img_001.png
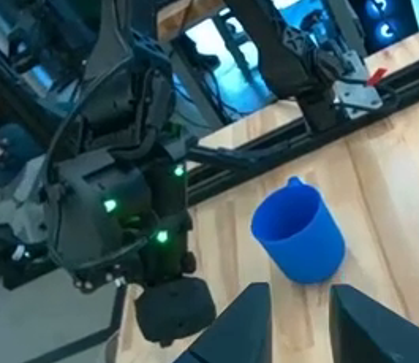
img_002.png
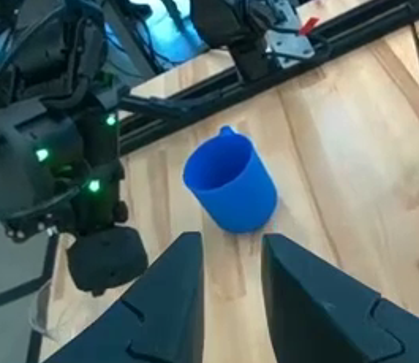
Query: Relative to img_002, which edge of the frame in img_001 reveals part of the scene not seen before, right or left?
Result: left
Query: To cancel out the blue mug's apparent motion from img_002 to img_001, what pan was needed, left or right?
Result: right
